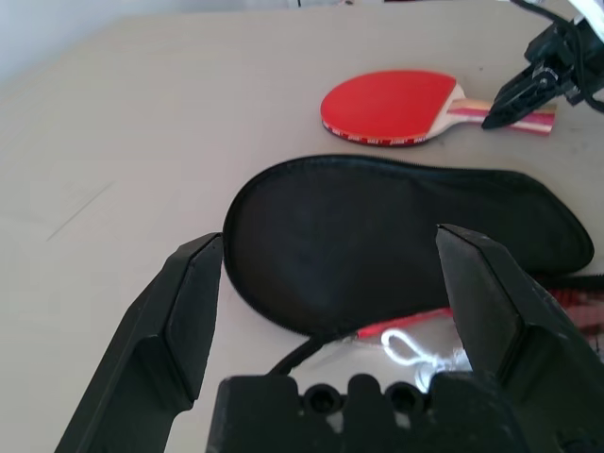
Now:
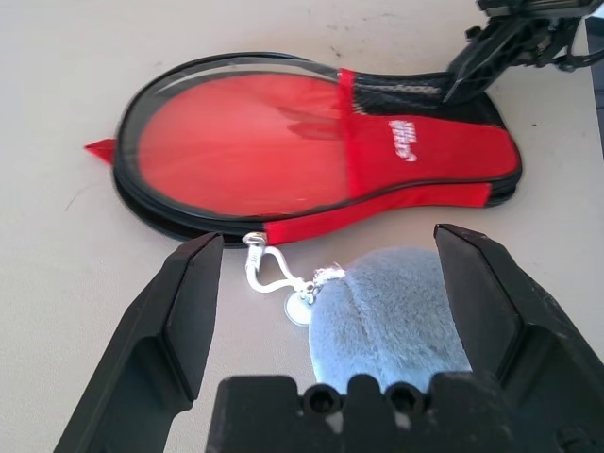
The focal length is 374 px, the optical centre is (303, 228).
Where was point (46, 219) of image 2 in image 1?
hidden
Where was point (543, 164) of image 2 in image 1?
out of view
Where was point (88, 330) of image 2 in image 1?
hidden
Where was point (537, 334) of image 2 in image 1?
on the gripper
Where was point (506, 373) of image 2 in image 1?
on the gripper
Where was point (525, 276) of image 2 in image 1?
on the gripper
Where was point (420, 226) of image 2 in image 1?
hidden
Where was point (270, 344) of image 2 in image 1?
hidden
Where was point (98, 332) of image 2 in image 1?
hidden
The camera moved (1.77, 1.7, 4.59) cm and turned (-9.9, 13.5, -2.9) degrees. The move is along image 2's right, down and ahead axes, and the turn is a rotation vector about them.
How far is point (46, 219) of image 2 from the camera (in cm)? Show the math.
Same point in image 1: hidden, so can't triangulate
Estimated depth ≈ 22.9 cm
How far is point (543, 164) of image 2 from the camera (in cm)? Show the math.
Same point in image 1: out of view, so can't triangulate
Estimated depth ≈ 29.2 cm
